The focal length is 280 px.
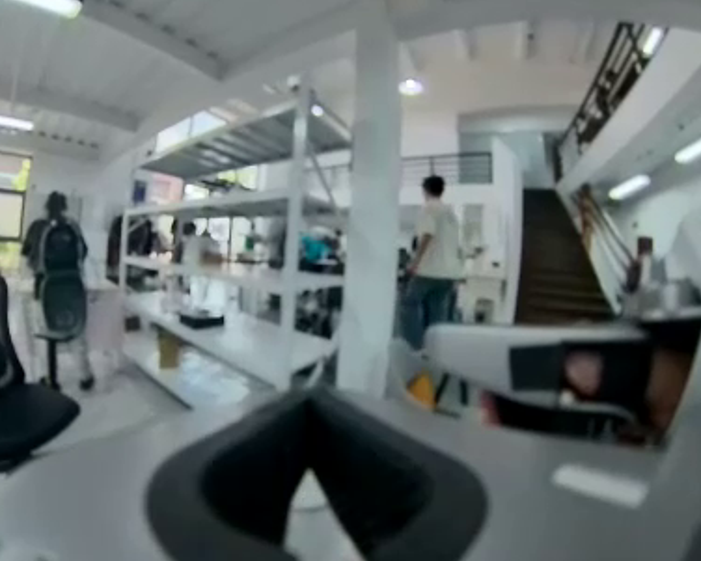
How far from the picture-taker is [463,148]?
653.6 centimetres

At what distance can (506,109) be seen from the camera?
5.73 meters

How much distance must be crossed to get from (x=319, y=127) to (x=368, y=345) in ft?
3.93

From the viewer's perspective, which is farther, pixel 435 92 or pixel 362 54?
pixel 435 92

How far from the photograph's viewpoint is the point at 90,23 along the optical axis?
3.019 ft

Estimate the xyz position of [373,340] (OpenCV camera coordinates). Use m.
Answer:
(0.127, 0.318, 1.504)

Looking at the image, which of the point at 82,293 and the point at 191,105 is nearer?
the point at 82,293

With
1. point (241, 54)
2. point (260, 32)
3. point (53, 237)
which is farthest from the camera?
point (241, 54)

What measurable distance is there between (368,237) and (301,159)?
0.55m

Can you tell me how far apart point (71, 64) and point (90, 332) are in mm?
2584

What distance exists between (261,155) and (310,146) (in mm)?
871

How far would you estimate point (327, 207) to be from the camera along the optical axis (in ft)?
4.86

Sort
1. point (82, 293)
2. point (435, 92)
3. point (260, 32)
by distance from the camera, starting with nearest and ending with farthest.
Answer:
point (82, 293), point (260, 32), point (435, 92)

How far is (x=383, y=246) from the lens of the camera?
1470 mm

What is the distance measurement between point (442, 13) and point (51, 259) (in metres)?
2.91

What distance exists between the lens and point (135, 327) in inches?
111.80

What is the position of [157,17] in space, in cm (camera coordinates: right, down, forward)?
(-135.6, -193.7, 123.5)

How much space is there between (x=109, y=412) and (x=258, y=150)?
6.812 ft

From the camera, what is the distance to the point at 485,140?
6.36 meters

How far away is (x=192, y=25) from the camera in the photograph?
1.41 metres

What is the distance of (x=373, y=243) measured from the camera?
1467 millimetres

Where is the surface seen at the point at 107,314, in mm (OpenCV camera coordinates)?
(-1950, 324, 1780)

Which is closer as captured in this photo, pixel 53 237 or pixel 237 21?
pixel 53 237
